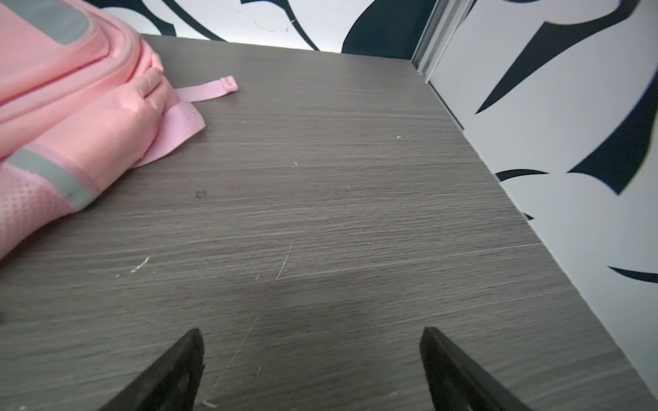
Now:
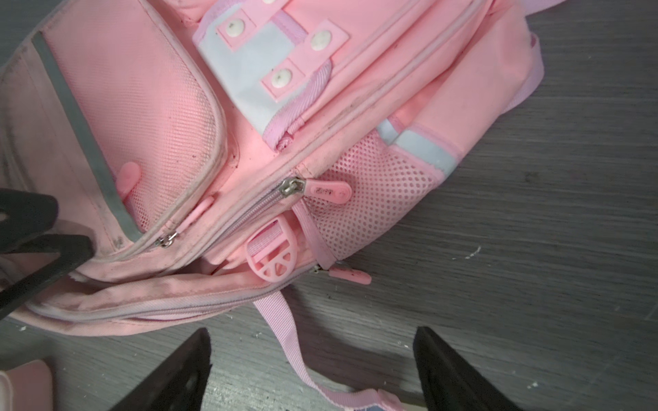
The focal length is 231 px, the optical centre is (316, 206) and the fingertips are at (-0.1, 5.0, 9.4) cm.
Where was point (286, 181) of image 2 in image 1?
out of view
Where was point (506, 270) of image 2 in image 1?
[170, 273]
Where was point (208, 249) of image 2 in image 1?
out of view
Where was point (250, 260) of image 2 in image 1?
out of view
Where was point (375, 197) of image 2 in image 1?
out of view
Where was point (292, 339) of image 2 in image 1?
out of view
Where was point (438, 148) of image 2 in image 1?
[47, 158]
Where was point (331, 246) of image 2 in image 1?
out of view
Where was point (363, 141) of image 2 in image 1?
out of view
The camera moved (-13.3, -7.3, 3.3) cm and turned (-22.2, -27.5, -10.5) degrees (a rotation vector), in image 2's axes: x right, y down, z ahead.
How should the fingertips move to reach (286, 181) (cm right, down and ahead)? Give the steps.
In image 1: out of view, so can't triangulate
Depth by eye: about 12.6 cm
Right of the camera = (x - centre x) * depth / focal length = (286 - 316) * 12.6 / 231 = -1.6 cm
Down from the camera = (y - centre y) * depth / focal length = (181 - 206) * 12.6 / 231 = -1.4 cm
Offset = (right, down, depth) - fingertips = (-1.6, -1.4, 12.6) - (-0.1, 5.0, 9.4) = (-1.5, -6.4, 3.2) cm
Is that point where the fingertips would close? no
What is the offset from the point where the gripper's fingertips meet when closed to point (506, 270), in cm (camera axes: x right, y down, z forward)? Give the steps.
In image 1: (170, 273)
Lens distortion: small
Corrected for the turn = (170, 273) rotated by (22.2, 27.5, 10.5) degrees = (298, 164)
Shift in x = 298 - 506 = -208 px
Pixels from centre = 298 - 316 = -18 px
Depth = (focal length * move right - pixels from centre * move ahead) / shift = (231 * (-13.3) - (-18) * 3.3) / (-208) = (-3072.3 - (-59.4)) / (-208) = -3012.9 / (-208) = 14.5 cm
Right of the camera: about 12.0 cm
Down from the camera: about 3.8 cm
Offset = (right, down, depth) - fingertips = (12.0, 3.8, 14.5) - (-0.1, 5.0, 9.4) = (12.1, -1.2, 5.1) cm
Is that point where the fingertips would close? no
